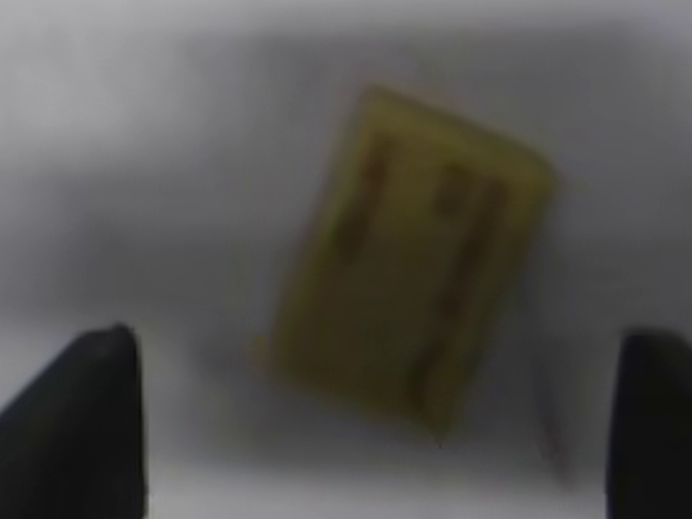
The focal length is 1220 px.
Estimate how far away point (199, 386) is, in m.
0.15
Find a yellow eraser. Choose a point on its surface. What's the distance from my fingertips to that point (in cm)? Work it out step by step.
Where the fingertips would meet: at (374, 450), depth ≈ 12.0 cm
Yellow eraser: at (415, 259), depth ≈ 13.6 cm
Ahead = object depth - fingertip depth = 13.6 - 12.0 = 1.6 cm
Right of the fingertips ≈ 0.5 cm
Down from the fingertips ≈ -1.6 cm
Distance = √(ahead² + right² + down²) = √(1.6² + 0.5² + (-1.6)²) = 2.3 cm
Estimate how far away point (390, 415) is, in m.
0.14
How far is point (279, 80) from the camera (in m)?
0.14
